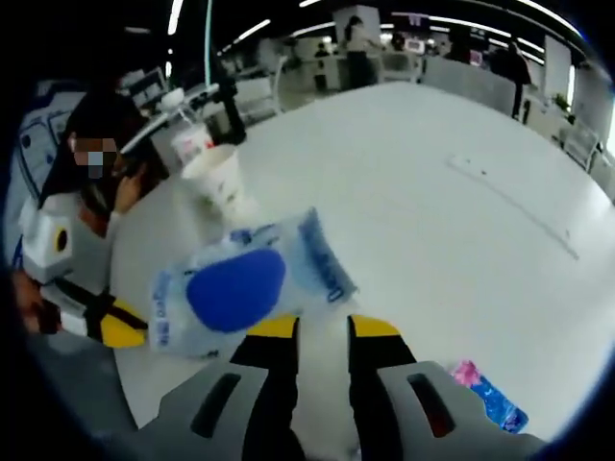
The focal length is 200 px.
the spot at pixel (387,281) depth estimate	162 millimeters
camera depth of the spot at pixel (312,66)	3083 millimeters
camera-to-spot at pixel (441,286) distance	147 millimeters
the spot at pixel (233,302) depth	162 millimeters
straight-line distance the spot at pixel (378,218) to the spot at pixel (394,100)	489 millimeters
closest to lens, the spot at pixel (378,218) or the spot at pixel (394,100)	The spot at pixel (378,218)
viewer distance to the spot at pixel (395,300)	150 millimeters
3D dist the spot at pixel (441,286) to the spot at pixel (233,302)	183 millimeters
